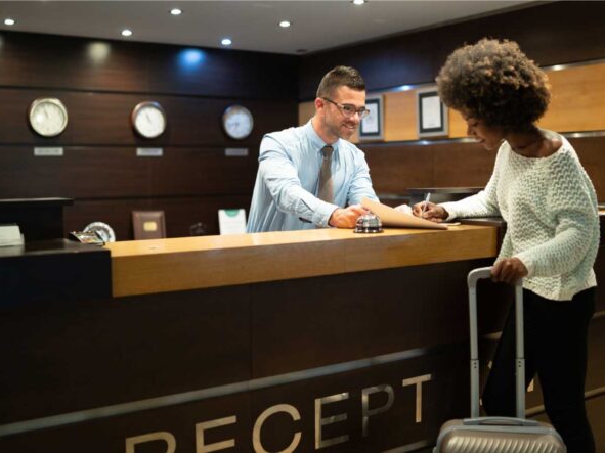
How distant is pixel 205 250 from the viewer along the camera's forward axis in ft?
6.04

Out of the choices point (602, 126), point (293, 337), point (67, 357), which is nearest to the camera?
point (67, 357)

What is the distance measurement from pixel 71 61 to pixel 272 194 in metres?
4.40

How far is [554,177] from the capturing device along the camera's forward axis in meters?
1.89

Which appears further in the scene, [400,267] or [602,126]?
[602,126]

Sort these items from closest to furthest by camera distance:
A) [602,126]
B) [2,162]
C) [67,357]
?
[67,357] → [602,126] → [2,162]

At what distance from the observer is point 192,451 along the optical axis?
1.91 metres

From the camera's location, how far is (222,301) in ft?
6.34

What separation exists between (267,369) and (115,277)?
55cm

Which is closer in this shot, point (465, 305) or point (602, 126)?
point (465, 305)

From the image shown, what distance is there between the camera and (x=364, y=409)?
87.8 inches

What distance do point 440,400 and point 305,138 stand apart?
4.09 feet

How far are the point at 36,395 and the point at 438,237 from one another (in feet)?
4.07

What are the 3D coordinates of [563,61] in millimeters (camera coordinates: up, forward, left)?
(1168, 5155, -1850)

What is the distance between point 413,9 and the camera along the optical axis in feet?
18.1

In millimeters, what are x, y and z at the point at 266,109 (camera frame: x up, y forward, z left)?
(1212, 7568, 372)

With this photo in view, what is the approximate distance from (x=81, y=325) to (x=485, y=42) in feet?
4.05

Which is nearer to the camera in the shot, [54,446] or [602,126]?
[54,446]

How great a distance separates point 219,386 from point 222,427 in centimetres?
12

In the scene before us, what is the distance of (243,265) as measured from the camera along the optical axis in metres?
1.90

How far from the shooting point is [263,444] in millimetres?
2034

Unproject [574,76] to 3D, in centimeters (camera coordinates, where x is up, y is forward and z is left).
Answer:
(105, 507, -190)

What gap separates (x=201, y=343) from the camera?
6.27 feet
